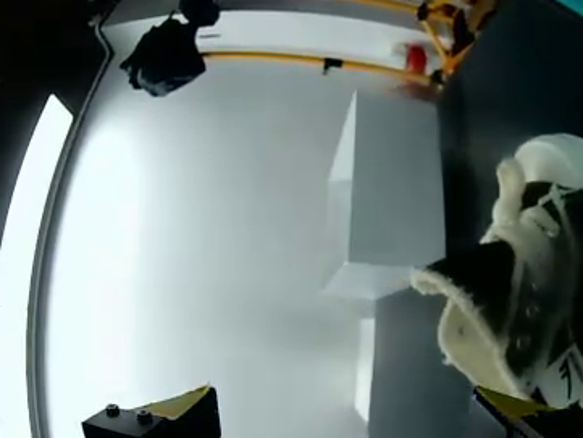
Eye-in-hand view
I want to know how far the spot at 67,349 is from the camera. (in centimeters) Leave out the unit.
158.5
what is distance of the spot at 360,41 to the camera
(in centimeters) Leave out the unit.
206.1
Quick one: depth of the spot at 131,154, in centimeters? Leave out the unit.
192.9
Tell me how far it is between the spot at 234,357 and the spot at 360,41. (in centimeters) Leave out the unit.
207.9
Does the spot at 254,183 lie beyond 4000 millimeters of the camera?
No
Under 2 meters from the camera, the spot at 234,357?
Yes
